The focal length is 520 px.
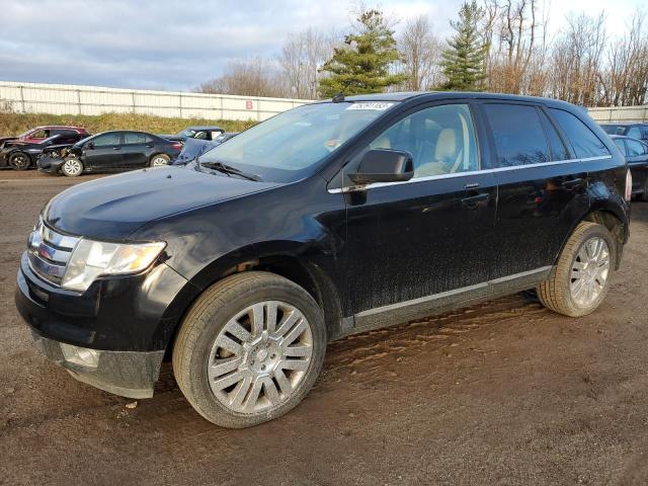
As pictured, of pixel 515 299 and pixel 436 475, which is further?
pixel 515 299

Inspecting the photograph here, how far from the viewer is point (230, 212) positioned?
265cm

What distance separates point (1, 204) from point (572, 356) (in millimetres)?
10248

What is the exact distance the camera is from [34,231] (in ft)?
9.85

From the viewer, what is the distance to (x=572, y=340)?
4023 mm

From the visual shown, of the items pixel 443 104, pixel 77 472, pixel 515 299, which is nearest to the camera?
pixel 77 472

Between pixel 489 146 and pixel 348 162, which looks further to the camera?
pixel 489 146

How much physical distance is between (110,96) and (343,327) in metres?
35.0

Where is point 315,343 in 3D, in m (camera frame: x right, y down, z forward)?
(-0.05, 0.57, 2.95)

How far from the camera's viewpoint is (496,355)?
371 cm

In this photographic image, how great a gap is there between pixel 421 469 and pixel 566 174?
105 inches

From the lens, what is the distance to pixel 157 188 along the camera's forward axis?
2990 mm

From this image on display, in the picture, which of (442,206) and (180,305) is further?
(442,206)

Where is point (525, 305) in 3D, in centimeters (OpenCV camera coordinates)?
(183, 57, 476)

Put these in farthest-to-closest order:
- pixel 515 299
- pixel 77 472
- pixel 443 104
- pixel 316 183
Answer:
pixel 515 299
pixel 443 104
pixel 316 183
pixel 77 472

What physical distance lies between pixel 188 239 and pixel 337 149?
107 centimetres

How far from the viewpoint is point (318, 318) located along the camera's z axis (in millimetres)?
2924

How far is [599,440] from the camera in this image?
2746 mm

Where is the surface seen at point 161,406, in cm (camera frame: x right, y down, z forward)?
(-93, 93, 299)

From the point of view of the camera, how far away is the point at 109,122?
106 feet

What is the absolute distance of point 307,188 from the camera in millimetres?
2877

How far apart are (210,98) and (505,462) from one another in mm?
37484

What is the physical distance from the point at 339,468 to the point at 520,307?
2.82 metres
